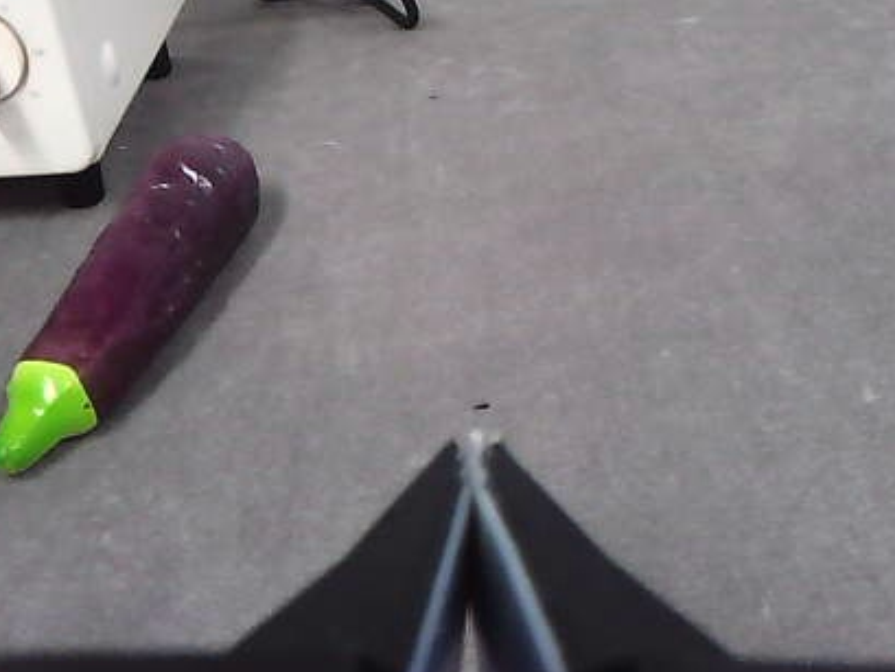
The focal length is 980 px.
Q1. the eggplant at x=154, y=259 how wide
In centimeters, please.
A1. 3.5 centimetres.

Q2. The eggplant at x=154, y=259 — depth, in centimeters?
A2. 33.5 centimetres.

